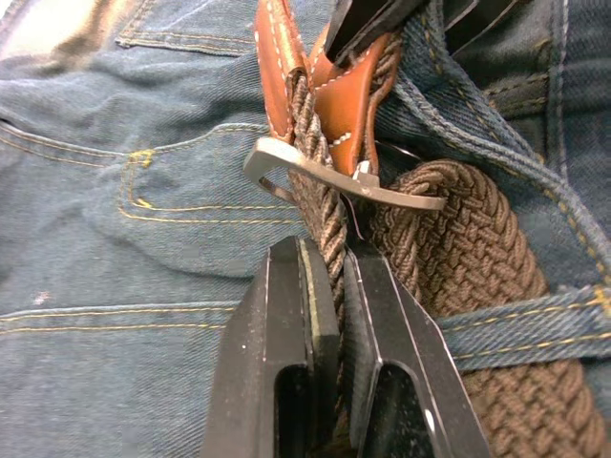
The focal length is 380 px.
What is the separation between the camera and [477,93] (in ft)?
0.330

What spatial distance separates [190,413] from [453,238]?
0.095 meters

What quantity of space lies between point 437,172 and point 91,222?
15.8cm

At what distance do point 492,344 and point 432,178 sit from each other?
0.131ft

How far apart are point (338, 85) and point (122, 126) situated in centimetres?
14.8

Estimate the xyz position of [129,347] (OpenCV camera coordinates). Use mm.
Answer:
(-64, 44, 138)

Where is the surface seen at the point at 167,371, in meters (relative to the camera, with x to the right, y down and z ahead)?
(-0.046, 0.049, 0.128)

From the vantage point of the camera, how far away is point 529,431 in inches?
2.85

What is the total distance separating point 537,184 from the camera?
0.096 meters

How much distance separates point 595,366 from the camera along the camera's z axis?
0.080 m

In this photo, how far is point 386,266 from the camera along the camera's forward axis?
0.236 ft

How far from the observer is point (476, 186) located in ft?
0.307

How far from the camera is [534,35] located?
0.119m

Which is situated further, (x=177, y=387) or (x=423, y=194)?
(x=177, y=387)

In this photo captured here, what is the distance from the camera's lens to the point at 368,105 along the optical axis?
0.296ft

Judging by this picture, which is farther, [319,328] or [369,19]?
[369,19]

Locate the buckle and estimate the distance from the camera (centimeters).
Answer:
[333, 176], 7.8 centimeters

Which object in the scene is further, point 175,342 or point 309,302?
point 175,342
